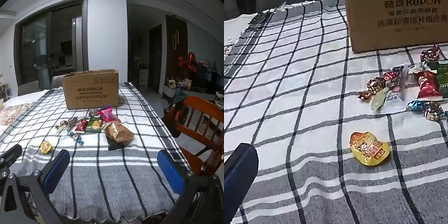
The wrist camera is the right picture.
**Question:** What does the yellow packet at (370, 149) measure across? Roughly is fine.
**Answer:** For the yellow packet at (370, 149), the width is 3 cm.

**Question:** Out of the yellow packet at (370, 149) and the checked tablecloth at (290, 85), which one is the farther away?
**Answer:** Depth comparison of the yellow packet at (370, 149) and the checked tablecloth at (290, 85): the farther is the checked tablecloth.

**Question:** Find the depth of the open cardboard box at (405, 7). Roughly is fine.
**Answer:** By my estimate, the open cardboard box at (405, 7) is 41 cm from the camera.

